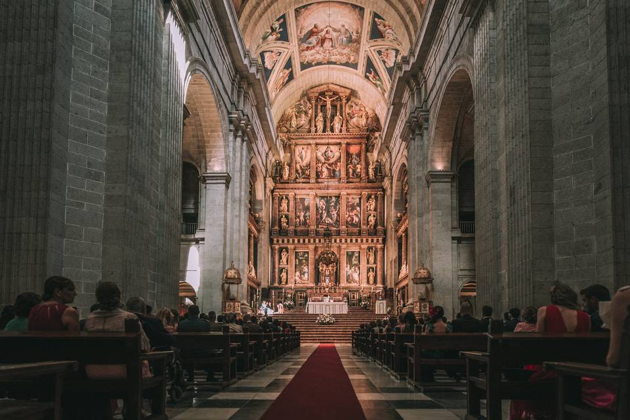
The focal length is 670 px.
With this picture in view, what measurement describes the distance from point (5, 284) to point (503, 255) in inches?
342

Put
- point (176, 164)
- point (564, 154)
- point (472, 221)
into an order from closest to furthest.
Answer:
1. point (564, 154)
2. point (176, 164)
3. point (472, 221)

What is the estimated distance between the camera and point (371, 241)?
3809cm

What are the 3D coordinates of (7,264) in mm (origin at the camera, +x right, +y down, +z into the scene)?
(-4049, 713, 8844)

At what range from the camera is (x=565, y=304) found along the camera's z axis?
5.20 meters

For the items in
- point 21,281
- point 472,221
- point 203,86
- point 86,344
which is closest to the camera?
point 86,344

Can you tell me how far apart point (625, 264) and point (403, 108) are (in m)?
19.8

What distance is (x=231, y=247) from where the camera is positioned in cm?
2408

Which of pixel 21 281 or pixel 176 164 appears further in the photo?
pixel 176 164

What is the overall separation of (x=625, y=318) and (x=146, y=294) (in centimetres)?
963

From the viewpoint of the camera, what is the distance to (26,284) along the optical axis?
28.9ft

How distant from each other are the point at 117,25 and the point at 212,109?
10.3m

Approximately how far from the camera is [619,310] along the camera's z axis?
3.41 m

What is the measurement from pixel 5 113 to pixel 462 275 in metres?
16.5

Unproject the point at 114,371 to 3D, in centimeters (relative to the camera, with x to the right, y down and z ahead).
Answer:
(-145, 117, 487)

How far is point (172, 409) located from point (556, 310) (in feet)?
12.5

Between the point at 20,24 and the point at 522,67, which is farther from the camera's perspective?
the point at 522,67

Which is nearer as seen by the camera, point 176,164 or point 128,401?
point 128,401

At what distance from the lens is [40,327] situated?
5.16 metres

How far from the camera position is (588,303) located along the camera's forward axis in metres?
5.85

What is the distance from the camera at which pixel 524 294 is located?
442 inches

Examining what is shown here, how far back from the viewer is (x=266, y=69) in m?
32.8

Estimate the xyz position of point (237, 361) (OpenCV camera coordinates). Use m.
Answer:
(-1.31, 2.58, 11.41)
